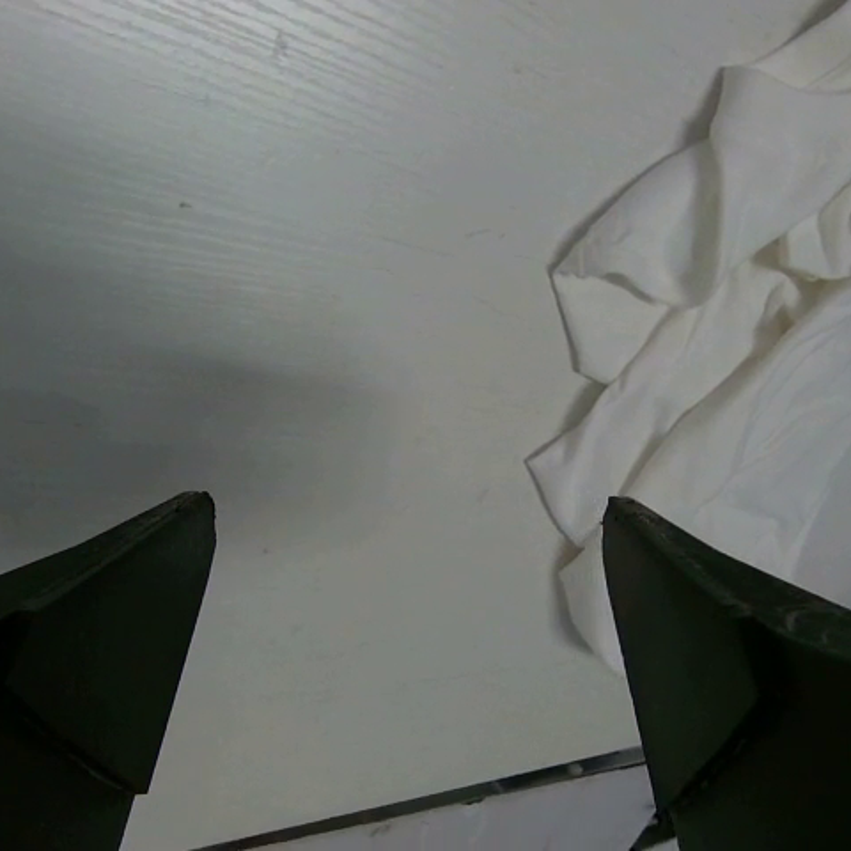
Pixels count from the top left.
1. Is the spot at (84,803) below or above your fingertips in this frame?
The spot at (84,803) appears below the fingertips in the frame.
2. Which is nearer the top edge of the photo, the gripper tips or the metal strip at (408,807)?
The gripper tips are nearer the top of the photo than the metal strip at (408,807).
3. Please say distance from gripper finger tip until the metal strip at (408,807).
It's 12.5in.
